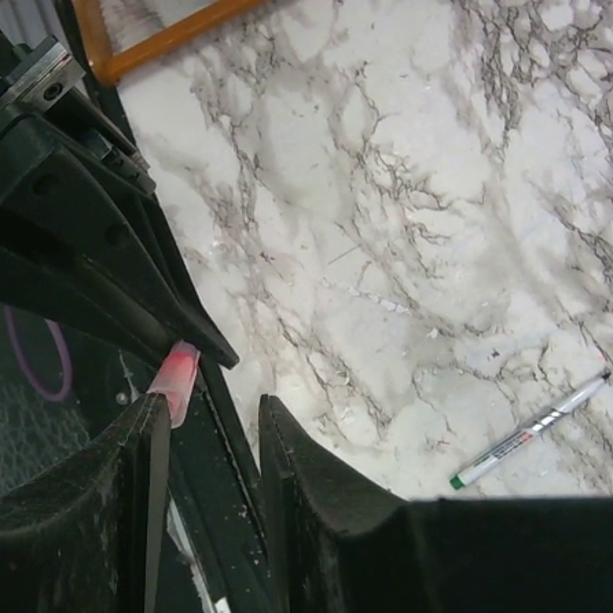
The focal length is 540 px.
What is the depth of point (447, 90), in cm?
43.6
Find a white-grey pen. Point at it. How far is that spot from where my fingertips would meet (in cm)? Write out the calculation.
Where the fingertips would meet: pixel (211, 404), depth ≈ 14.9 cm
White-grey pen: pixel (568, 404), depth ≈ 38.1 cm
Forward = object depth - fingertip depth = 38.1 - 14.9 = 23.2 cm
Right of the fingertips ≈ 24.6 cm
Down from the fingertips ≈ 3.1 cm
Distance = √(forward² + right² + down²) = √(23.2² + 24.6² + 3.1²) = 34.0 cm
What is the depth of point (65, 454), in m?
0.53
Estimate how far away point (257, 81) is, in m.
0.49
